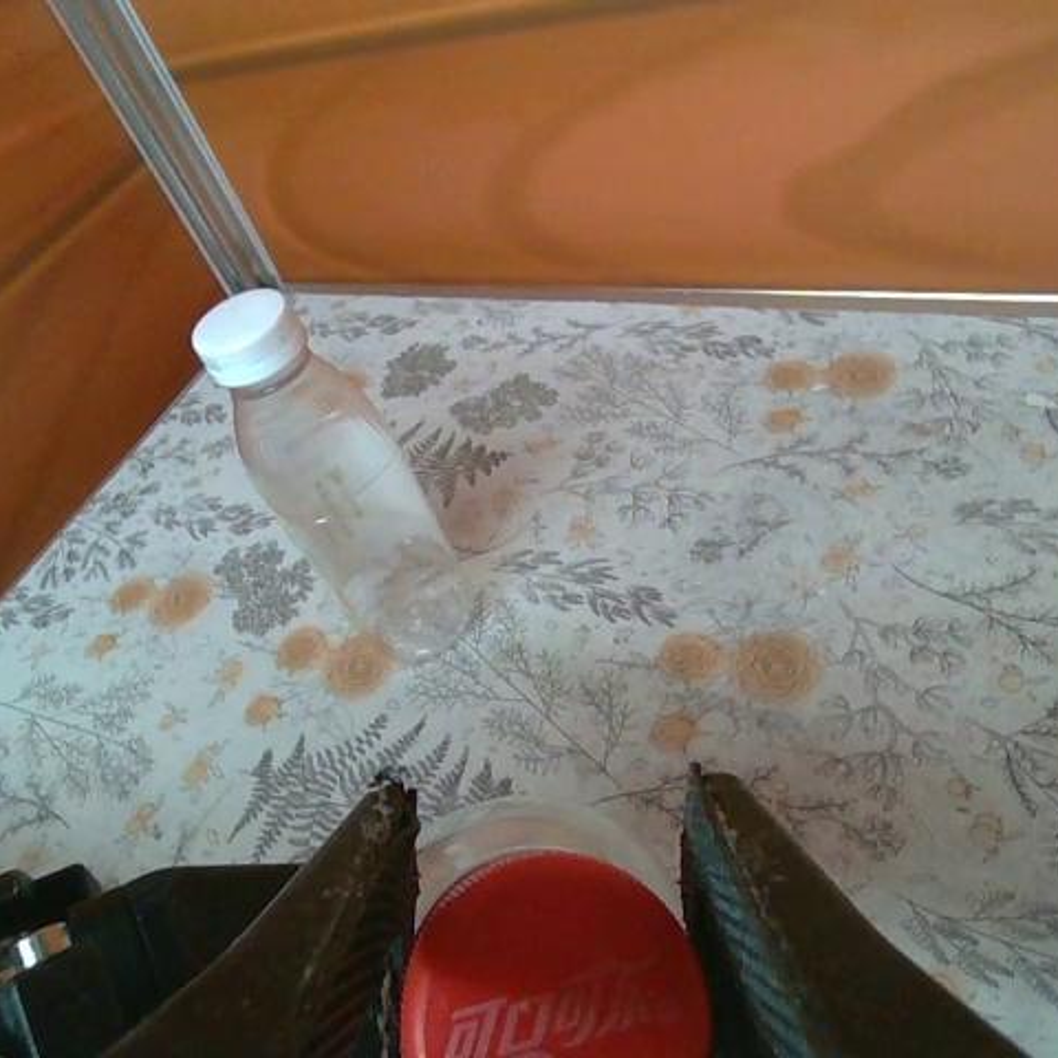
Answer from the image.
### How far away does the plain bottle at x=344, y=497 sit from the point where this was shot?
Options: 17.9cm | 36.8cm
36.8cm

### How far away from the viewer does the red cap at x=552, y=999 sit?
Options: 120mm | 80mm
80mm

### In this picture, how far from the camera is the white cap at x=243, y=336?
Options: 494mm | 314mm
314mm

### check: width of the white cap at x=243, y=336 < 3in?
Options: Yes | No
Yes

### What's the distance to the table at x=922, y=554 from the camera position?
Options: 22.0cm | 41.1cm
41.1cm

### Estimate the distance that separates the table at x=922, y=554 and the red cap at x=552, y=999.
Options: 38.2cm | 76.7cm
38.2cm

